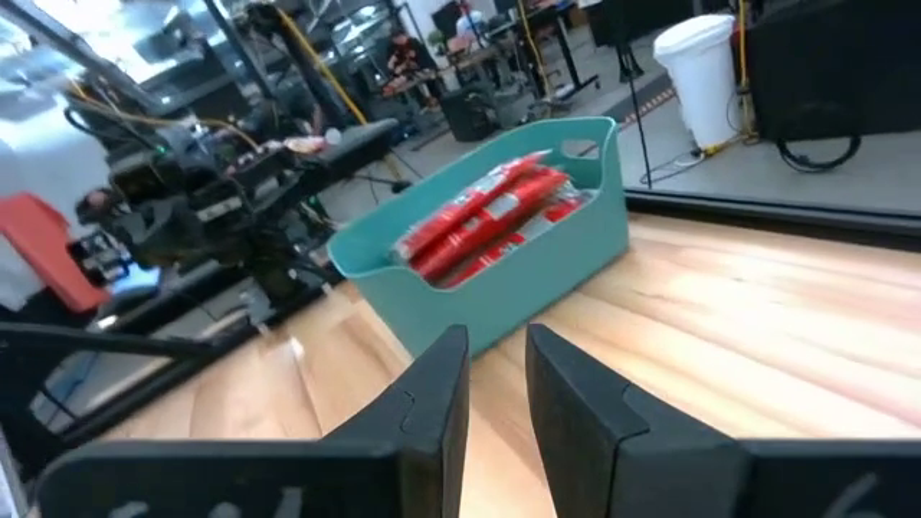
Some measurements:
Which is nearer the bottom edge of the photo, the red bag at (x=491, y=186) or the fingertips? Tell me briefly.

The fingertips are nearer the bottom of the photo than the red bag at (x=491, y=186).

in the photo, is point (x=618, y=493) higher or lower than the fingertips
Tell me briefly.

Point (x=618, y=493) is lower in the photo.

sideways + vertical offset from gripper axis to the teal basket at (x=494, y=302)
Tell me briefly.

The gripper should go 1.9cm right and 11.3cm down.

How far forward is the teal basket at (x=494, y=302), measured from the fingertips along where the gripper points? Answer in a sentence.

Along the gripper's pointing direction, the teal basket at (x=494, y=302) lies ahead of the fingertips by 25.5cm.

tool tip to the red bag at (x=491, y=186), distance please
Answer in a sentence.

The red bag at (x=491, y=186) is located 34.4cm from the end effector's fingertips.

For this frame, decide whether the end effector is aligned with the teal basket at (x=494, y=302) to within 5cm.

Nope.

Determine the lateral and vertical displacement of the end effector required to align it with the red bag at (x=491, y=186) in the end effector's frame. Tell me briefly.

It's 2.1cm right and 3.3cm down in the gripper's frame.

